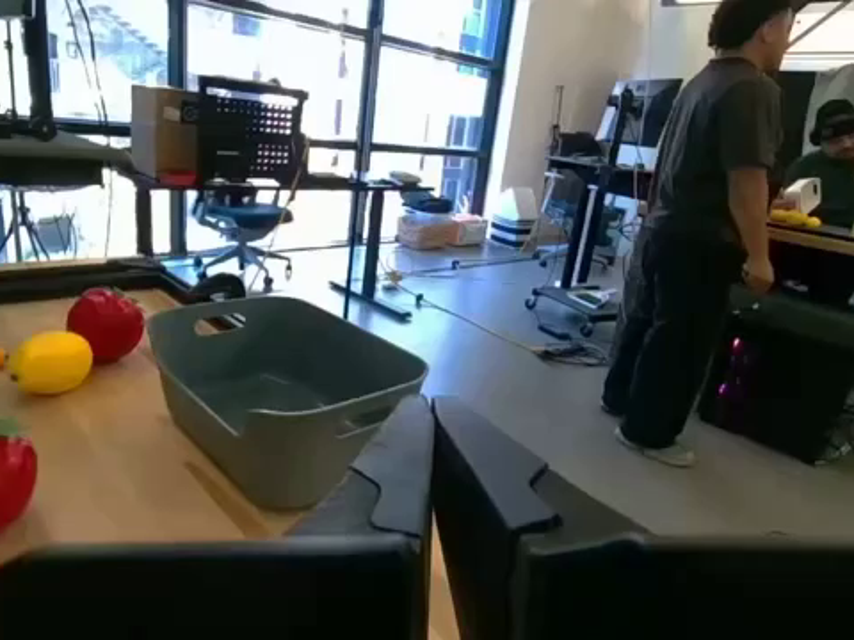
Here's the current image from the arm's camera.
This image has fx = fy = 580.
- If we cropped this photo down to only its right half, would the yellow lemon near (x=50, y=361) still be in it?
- No.
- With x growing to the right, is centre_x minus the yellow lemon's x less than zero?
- No.
